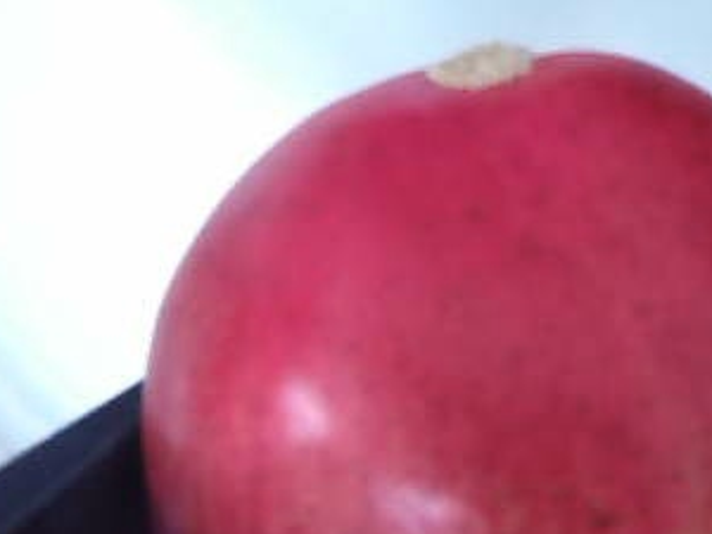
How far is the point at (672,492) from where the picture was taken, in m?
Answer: around 0.081 m
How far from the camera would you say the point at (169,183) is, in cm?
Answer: around 21.5 cm
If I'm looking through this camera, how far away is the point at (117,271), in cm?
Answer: around 22.1 cm
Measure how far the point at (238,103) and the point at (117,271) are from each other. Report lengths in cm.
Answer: around 4.1 cm
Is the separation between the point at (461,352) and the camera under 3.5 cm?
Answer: nope
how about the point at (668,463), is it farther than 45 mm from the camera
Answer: yep
